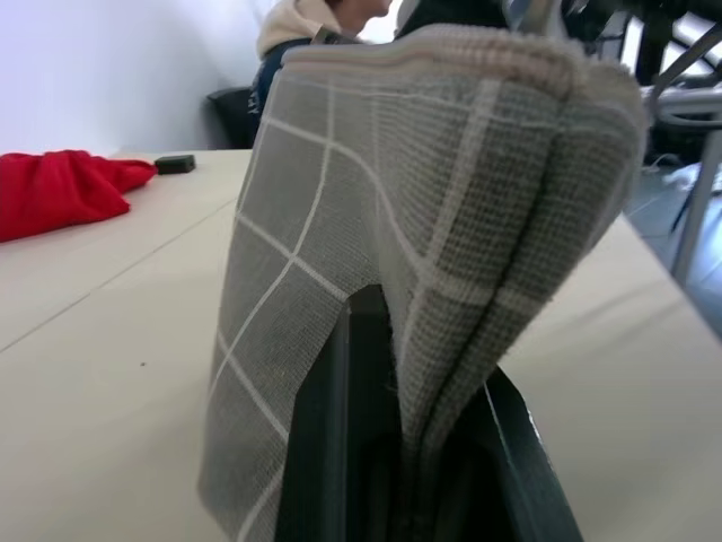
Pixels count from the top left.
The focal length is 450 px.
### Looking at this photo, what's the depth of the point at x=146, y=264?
Estimated at 15.3 inches.

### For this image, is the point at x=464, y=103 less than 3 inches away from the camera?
yes

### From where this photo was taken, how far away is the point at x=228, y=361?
Roughly 5.1 inches.

